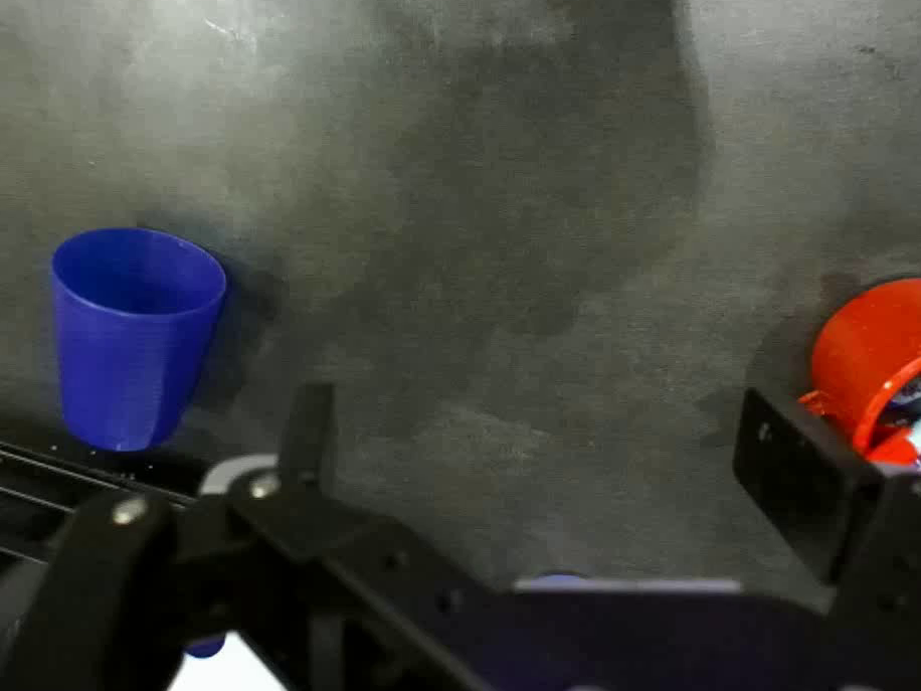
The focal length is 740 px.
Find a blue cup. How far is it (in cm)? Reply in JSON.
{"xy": [133, 361], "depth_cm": 36.5}
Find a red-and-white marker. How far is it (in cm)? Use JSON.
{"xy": [908, 445], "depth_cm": 28.7}
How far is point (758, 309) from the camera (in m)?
0.353
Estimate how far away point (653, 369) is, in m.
0.376
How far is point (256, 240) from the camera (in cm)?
39.5
